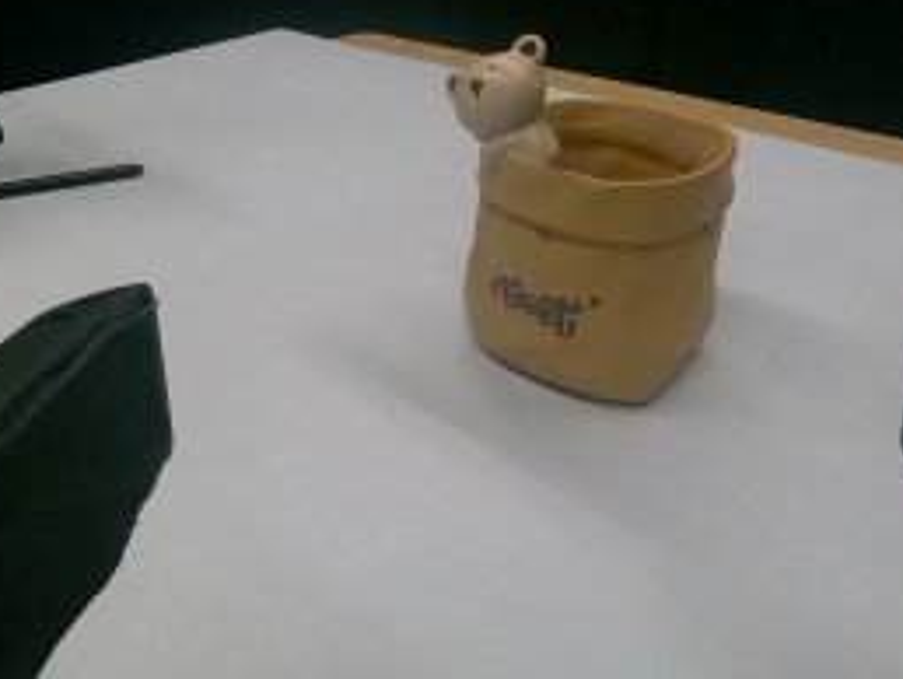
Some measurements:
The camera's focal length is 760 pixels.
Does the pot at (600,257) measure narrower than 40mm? Nope
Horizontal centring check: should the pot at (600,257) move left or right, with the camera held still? Left
